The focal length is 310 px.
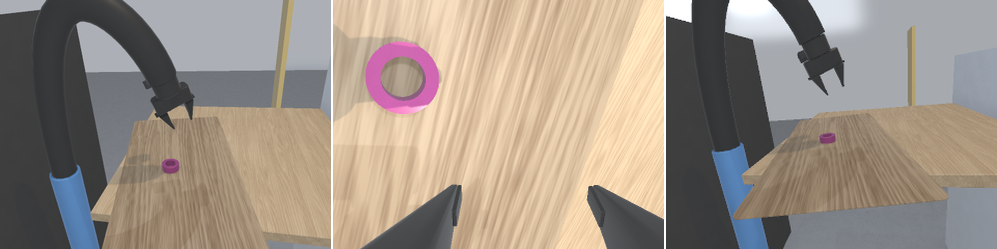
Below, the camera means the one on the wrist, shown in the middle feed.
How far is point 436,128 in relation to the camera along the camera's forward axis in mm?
268

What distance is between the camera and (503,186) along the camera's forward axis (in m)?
0.30

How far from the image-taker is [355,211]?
10.23 inches

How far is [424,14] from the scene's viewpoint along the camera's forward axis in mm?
244

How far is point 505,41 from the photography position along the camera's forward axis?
0.27 meters

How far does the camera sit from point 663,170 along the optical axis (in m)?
0.38

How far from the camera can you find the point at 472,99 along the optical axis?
0.894ft

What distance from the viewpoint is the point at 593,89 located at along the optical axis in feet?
1.03

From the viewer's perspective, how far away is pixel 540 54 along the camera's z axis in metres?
0.28
